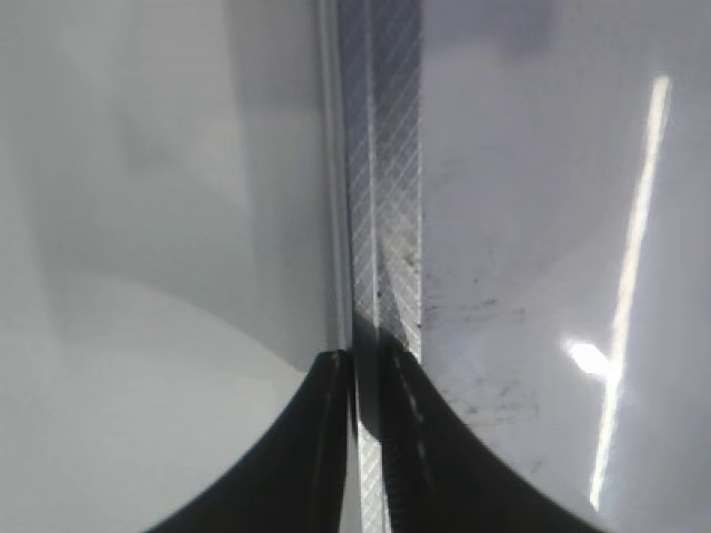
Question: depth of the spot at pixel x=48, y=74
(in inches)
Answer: 4 inches

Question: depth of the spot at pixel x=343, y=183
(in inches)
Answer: 4 inches

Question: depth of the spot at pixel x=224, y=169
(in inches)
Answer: 4 inches

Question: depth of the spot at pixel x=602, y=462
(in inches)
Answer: 6 inches

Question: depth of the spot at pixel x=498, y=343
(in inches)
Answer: 5 inches

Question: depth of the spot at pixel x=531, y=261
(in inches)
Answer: 5 inches

